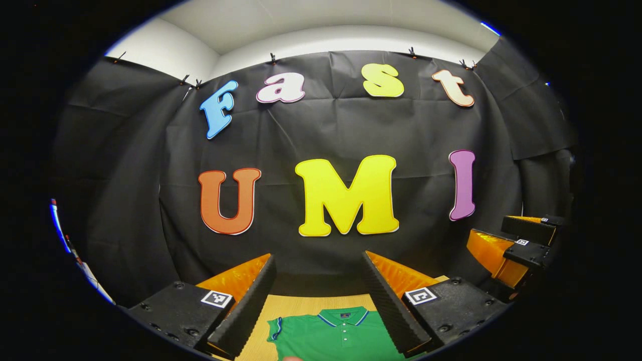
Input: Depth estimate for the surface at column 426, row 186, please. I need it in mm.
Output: 491mm
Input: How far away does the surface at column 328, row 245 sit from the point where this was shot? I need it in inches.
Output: 19.6in
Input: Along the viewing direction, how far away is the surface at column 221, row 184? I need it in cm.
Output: 53.2cm
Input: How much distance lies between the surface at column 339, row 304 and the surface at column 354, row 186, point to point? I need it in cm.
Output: 52.5cm
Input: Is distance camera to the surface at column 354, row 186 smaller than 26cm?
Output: No
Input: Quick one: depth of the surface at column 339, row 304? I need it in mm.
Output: 450mm
